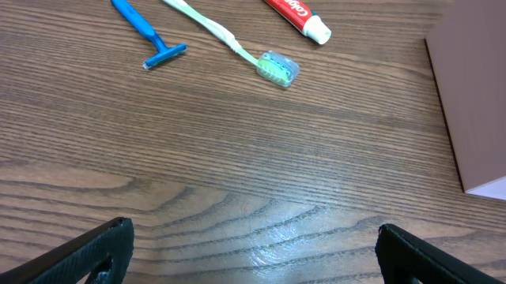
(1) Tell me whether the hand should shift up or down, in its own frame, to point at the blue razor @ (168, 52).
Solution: up
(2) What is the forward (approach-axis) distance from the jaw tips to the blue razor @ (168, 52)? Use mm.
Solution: approximately 170 mm
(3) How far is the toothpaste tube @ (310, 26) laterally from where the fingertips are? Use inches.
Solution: right by 2.2 in
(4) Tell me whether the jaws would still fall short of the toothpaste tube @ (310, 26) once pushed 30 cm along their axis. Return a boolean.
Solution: false
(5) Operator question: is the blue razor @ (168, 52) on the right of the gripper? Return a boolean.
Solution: false
